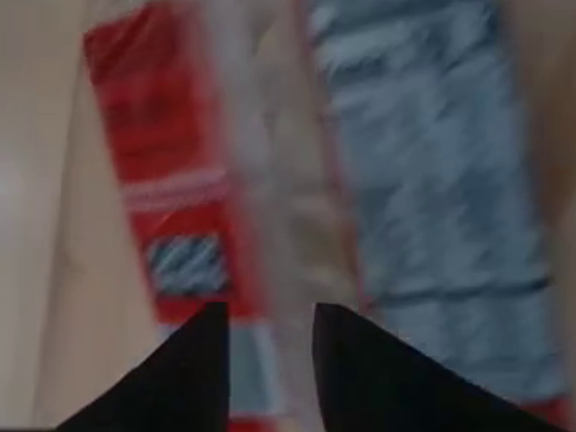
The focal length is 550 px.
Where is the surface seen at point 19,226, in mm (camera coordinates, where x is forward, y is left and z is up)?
(208, 108, -4)

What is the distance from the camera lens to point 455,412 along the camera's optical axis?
0.212 feet

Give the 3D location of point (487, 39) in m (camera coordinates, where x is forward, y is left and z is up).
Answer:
(0.122, -0.042, 0.037)

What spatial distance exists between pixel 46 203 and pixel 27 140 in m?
0.02

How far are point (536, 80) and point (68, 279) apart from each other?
170 mm

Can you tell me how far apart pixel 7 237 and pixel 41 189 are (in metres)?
0.03

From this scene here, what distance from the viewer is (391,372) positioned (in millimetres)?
75

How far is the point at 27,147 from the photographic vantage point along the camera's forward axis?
0.637 ft

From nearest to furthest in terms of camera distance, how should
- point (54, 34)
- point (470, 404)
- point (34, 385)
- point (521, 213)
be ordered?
point (470, 404) → point (521, 213) → point (54, 34) → point (34, 385)

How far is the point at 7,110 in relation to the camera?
19.3 cm

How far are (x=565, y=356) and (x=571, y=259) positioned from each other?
0.03m

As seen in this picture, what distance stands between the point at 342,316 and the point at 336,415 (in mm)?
17

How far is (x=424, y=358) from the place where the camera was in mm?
80

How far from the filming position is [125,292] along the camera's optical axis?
19.6 cm

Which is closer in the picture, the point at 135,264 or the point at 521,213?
the point at 521,213

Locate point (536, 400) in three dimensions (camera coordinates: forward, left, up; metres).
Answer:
(0.137, -0.059, -0.045)

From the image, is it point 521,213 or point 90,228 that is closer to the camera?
point 521,213

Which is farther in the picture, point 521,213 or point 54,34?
point 54,34

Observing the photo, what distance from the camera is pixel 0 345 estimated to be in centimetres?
23.6

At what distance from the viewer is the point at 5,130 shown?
0.645 feet

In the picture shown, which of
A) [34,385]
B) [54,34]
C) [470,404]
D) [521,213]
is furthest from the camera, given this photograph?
[34,385]

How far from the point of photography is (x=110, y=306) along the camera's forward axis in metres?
0.20
